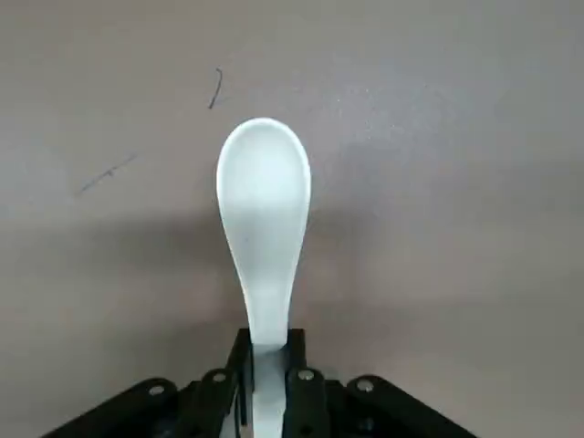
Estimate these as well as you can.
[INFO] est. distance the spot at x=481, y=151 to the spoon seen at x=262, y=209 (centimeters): 13
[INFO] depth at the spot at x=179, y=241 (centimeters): 19
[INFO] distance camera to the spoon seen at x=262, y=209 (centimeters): 14
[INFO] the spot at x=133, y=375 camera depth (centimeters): 20
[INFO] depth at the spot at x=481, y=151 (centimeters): 19
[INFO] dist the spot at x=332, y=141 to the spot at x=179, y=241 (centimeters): 10
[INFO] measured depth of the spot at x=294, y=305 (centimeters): 20
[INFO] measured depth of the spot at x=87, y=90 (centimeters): 19
